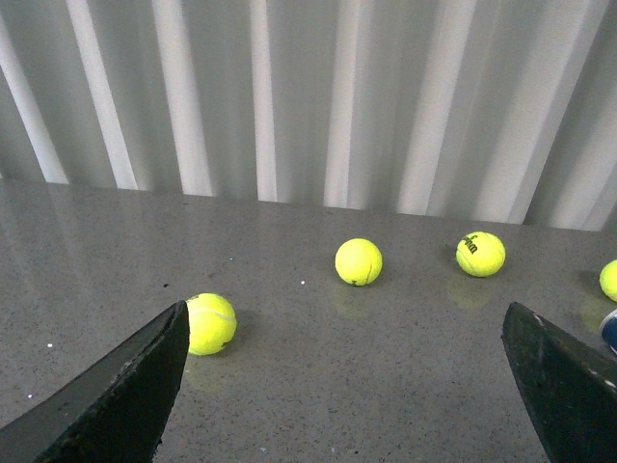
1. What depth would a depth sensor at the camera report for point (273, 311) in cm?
49.9 cm
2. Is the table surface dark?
Yes, it's dark grey.
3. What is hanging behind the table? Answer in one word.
Curtain
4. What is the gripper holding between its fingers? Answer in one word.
Nothing
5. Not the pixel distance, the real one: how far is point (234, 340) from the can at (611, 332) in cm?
45.2 cm
